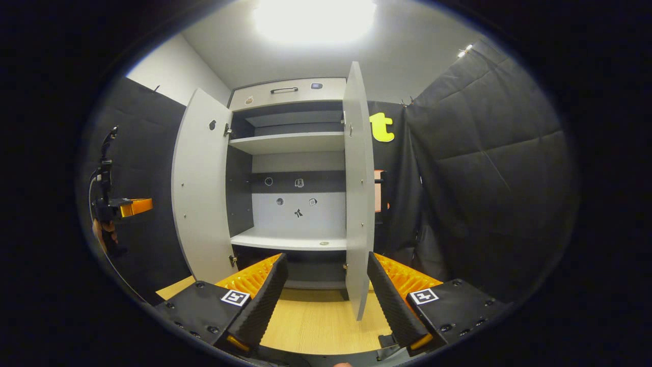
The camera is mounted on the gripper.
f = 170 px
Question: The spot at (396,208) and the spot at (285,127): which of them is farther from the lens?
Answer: the spot at (396,208)

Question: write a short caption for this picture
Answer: robot gripper facing an open cabinet

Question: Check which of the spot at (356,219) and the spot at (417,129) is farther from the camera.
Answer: the spot at (417,129)

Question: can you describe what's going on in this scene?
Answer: a fisheye view looks past a black and orange gripper toward a pale cabinet with shelves inside. dark fabric covers much of the walls around it, and a bright light shines from the ceiling.

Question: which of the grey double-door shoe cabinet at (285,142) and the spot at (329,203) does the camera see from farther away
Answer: the spot at (329,203)

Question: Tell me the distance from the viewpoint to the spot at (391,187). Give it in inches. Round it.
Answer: 44 inches

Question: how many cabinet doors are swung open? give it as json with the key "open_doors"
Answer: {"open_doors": 2}

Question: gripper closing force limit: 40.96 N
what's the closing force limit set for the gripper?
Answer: 40.96 N

